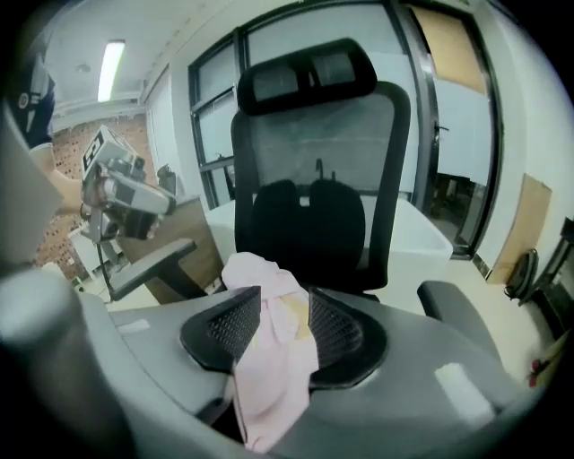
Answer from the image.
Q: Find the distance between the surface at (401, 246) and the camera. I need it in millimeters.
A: 399 millimeters
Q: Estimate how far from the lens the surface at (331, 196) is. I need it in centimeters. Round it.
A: 32 centimeters
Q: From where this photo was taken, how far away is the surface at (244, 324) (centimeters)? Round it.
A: 8 centimeters
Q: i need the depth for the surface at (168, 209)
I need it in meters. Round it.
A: 0.13 meters
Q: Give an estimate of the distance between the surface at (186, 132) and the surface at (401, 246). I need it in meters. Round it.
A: 2.48 meters
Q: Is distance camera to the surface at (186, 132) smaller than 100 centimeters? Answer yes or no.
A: no
